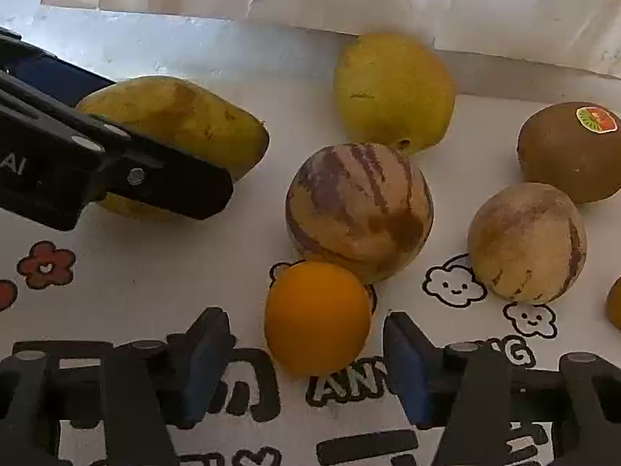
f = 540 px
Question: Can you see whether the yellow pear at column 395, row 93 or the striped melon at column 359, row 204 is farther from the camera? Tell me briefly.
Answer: The yellow pear.

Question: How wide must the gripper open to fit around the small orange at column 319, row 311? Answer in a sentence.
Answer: It's about 0.031m across.

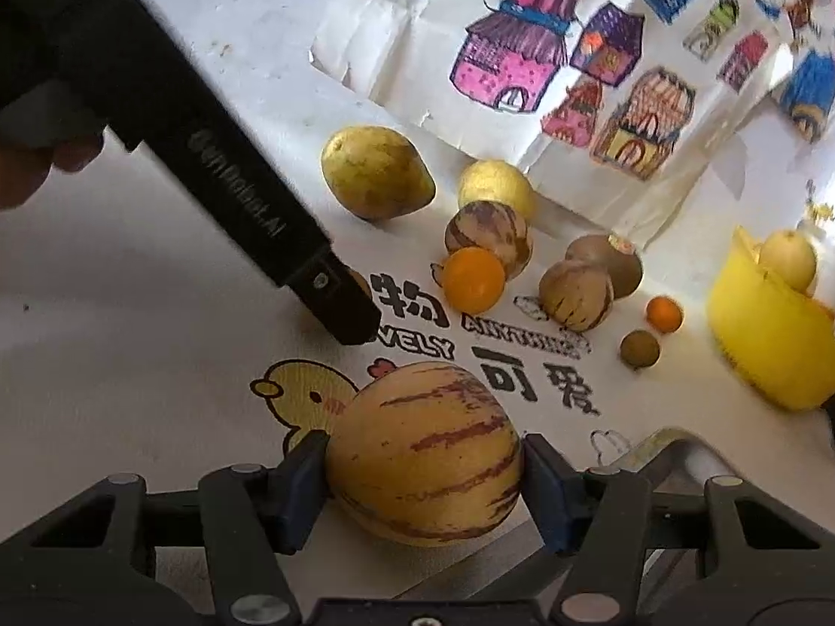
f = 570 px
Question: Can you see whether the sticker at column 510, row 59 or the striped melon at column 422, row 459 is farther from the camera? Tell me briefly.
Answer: The sticker.

